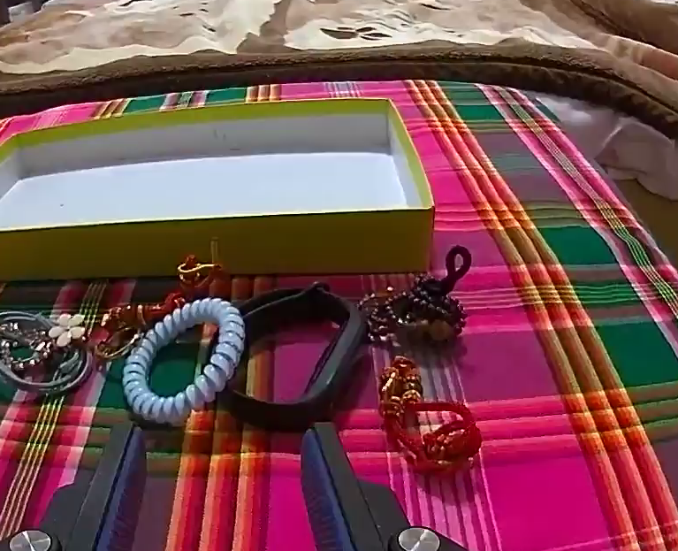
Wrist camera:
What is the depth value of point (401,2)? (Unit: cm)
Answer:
Somewhere near 121.4 centimetres.
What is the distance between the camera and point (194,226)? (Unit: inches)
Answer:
About 9.1 inches from the camera.
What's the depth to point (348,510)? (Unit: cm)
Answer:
That's 8.7 centimetres.
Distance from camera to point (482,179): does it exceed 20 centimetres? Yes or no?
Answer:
Yes
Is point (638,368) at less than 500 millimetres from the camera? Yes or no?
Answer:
Yes
